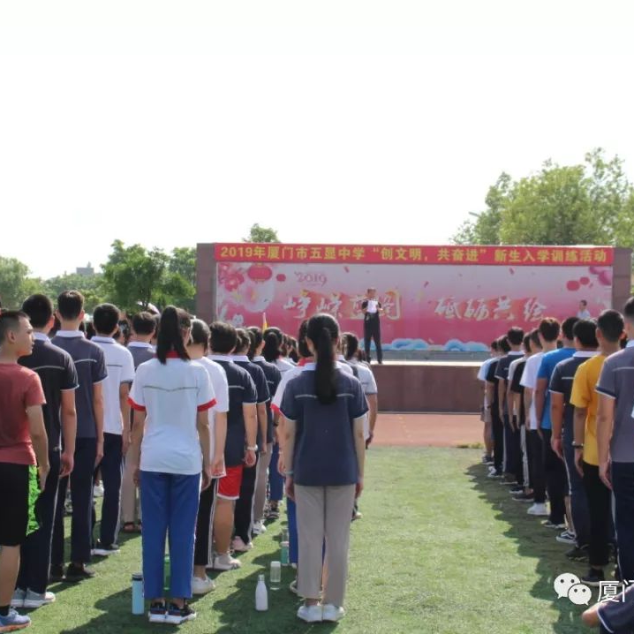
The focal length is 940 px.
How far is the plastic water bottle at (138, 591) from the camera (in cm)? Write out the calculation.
Edges: (137, 572), (138, 615)
True size ≈ 27.5 cm
Size in the image = √((138 - 137)² + (615 - 572)²) = 43 px
Depth = focal length · true size / size in the image = 940 · 27.5 / 43 = 601.2 cm
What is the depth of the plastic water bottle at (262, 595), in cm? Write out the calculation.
Edges: (261, 574), (261, 611)
True size ≈ 24.6 cm
Size in the image = 611 - 574 = 37 px
Depth = focal length · true size / size in the image = 940 · 24.6 / 37 = 625.0 cm
